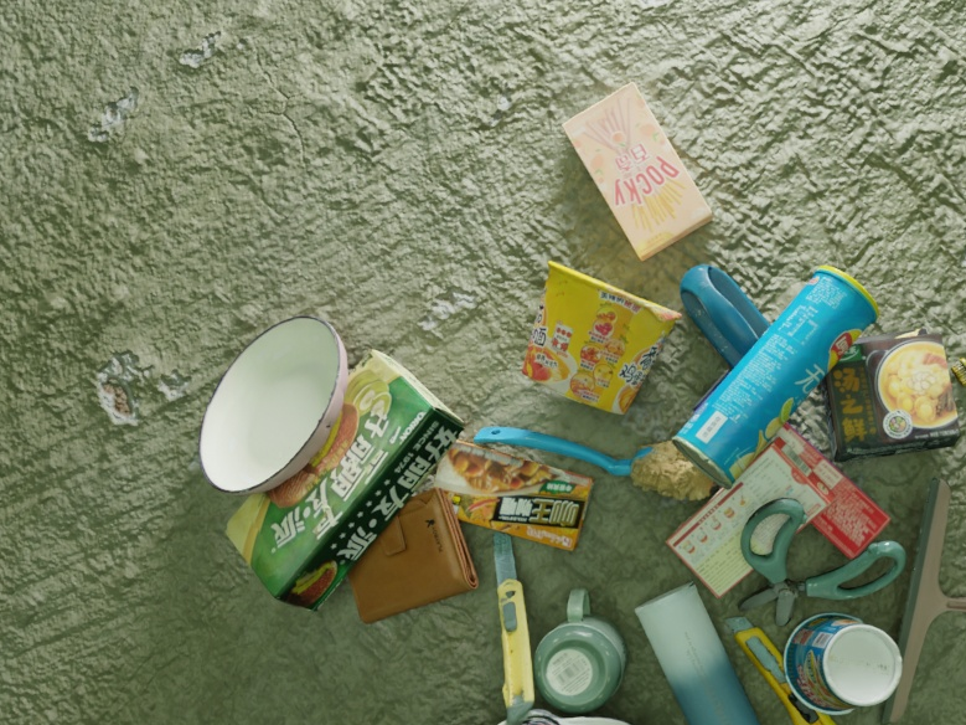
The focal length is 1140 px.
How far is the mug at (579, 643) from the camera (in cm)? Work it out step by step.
Edges: (579, 588), (579, 714)
Actual size parallel to the image plane ≈ 11.9 cm
Size in pixels = 714 − 588 = 126 px
Depth = focal length × actual size ÷ size in pixels = 1140 × 11.9 ÷ 126 = 107.7 cm
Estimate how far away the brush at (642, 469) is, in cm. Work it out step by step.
Edges: (482, 427), (710, 492)
Actual size parallel to the image plane ≈ 23.0 cm
Size in pixels = √((710 − 482)² + (492 − 427)²) = 237 px
Depth = focal length × actual size ÷ size in pixels = 1140 × 23.0 ÷ 237 = 110.6 cm
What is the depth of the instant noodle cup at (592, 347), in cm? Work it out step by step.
Edges: (548, 262), (681, 317)
Actual size parallel to the image plane ≈ 13.6 cm
Size in pixels = √((681 − 548)² + (317 − 262)²) = 144 px
Depth = focal length × actual size ÷ size in pixels = 1140 × 13.6 ÷ 144 = 107.7 cm
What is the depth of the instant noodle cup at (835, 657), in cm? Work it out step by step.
Edges: (783, 663), (902, 663)
Actual size parallel to the image plane ≈ 10.9 cm
Size in pixels = 902 − 783 = 119 px
Depth = focal length × actual size ÷ size in pixels = 1140 × 10.9 ÷ 119 = 104.4 cm
